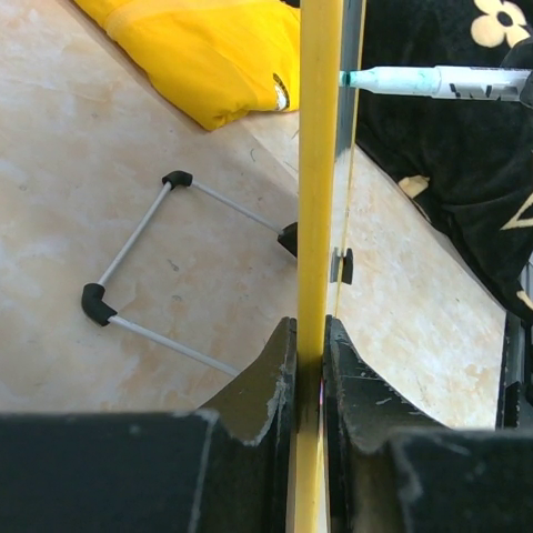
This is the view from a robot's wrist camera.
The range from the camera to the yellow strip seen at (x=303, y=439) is 4.5 inches.
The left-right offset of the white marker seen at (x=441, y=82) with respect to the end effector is 1.7 inches to the right.
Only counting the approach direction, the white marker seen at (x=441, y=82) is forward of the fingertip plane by 2.5 inches.
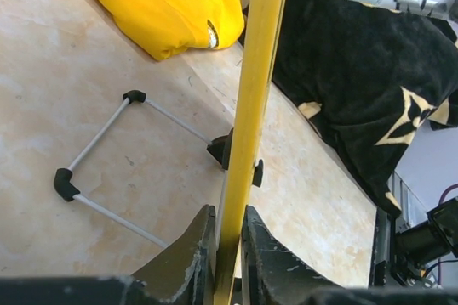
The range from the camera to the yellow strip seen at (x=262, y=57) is 3.7 inches.
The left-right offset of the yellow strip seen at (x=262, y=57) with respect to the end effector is 0.4 inches to the right.
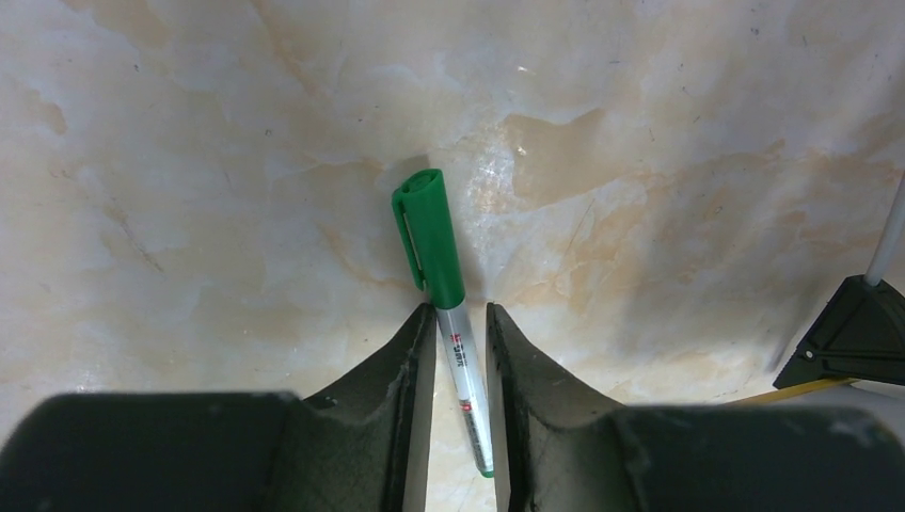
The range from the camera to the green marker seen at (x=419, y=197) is 4.8 inches.
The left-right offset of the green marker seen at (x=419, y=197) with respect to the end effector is 0.4 inches to the left.
